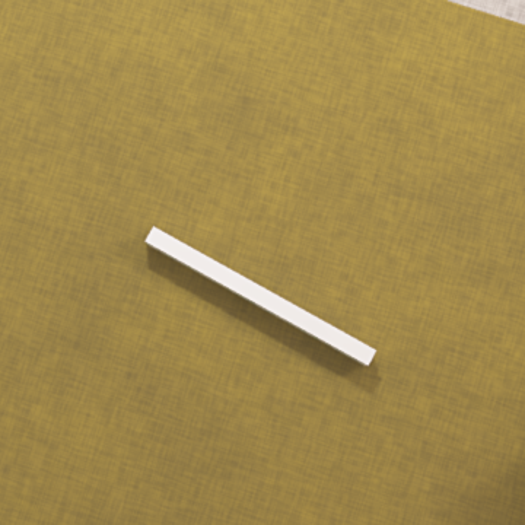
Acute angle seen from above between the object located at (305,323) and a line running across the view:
29 degrees
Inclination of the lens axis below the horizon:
82 degrees
